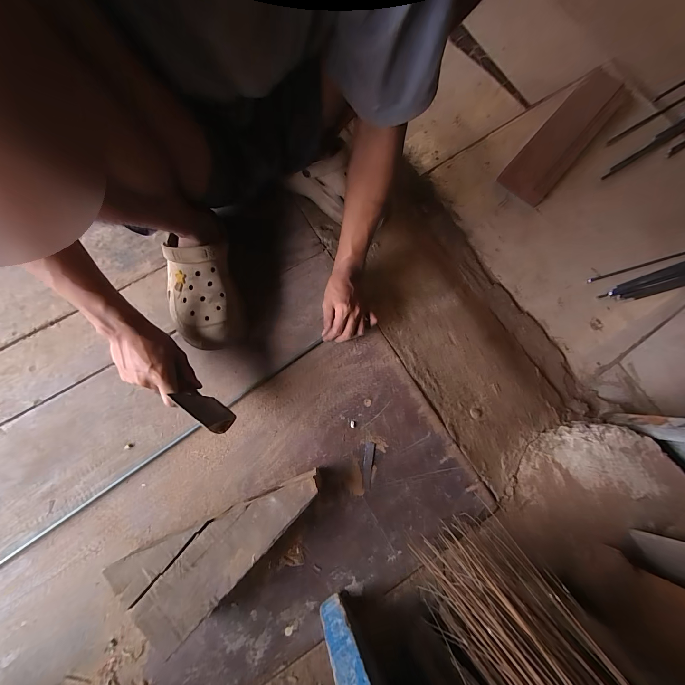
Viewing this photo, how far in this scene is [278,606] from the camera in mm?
439

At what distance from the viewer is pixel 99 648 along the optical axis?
42.7 centimetres

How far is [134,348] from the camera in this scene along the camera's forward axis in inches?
15.66

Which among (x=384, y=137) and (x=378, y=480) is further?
(x=378, y=480)

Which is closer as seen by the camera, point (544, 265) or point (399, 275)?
point (399, 275)

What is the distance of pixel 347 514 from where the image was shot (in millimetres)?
470

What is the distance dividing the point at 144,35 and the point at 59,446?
584 millimetres

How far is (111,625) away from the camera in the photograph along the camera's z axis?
43.3 centimetres

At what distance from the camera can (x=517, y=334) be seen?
70.6cm

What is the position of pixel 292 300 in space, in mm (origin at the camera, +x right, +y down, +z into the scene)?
(-94, -79, 554)

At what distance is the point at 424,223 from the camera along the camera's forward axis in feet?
2.451

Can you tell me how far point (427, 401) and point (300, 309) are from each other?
0.283 m

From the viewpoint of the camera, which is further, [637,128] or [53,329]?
[637,128]

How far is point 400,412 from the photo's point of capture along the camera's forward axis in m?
0.509

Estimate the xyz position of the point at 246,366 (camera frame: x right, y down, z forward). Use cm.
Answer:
(-16.9, 4.2, 52.2)

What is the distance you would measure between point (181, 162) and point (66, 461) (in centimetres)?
51.1

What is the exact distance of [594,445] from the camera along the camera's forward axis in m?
0.521

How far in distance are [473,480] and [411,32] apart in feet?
1.906

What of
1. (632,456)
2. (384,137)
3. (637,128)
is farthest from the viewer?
(637,128)

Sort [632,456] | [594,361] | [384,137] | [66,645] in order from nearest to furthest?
[384,137] < [66,645] < [632,456] < [594,361]

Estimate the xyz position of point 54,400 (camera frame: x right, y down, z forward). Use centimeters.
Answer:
(-49.1, 9.8, 50.2)

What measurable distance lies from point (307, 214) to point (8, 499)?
69.9 centimetres

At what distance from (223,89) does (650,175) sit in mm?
1281
